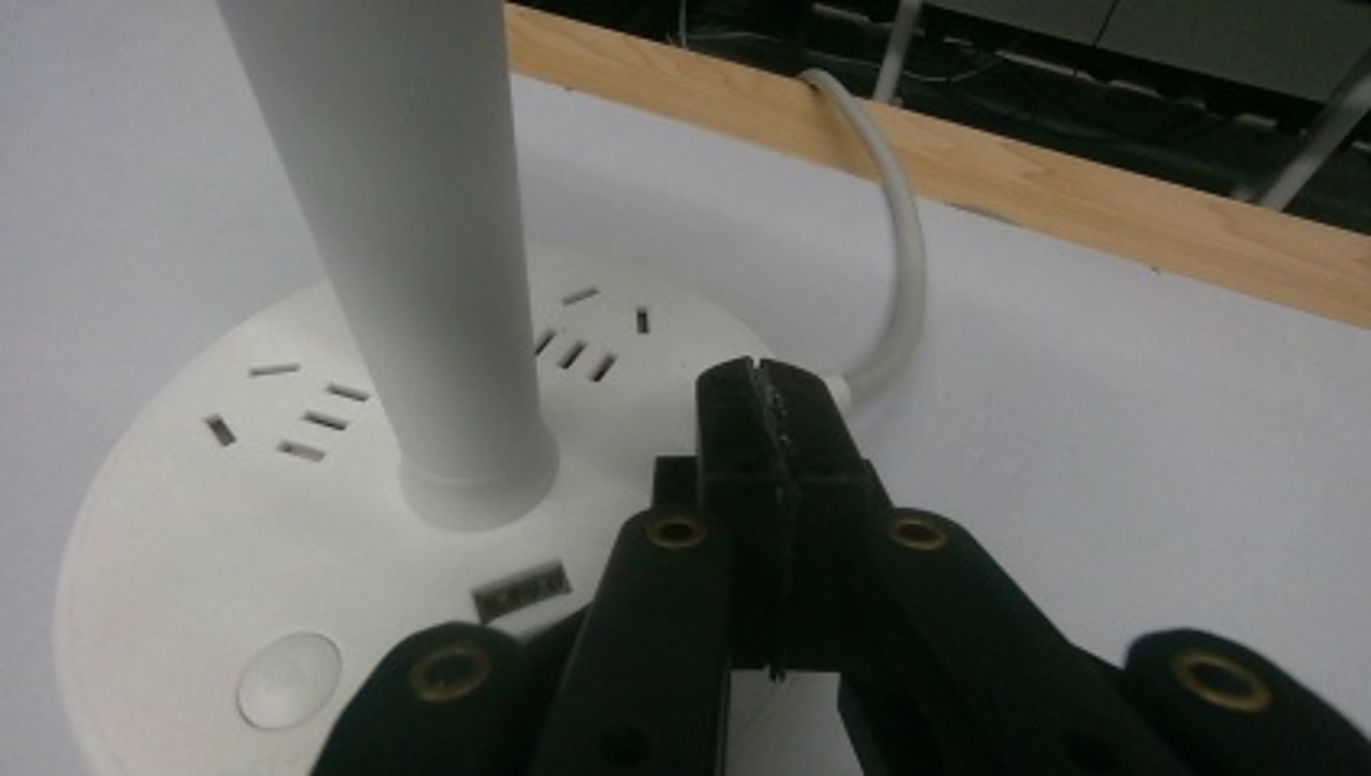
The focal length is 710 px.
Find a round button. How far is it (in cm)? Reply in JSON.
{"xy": [289, 683], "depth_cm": 8.8}
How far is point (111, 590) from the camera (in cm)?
9.4
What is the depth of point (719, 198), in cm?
21.9
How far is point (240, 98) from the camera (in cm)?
23.7
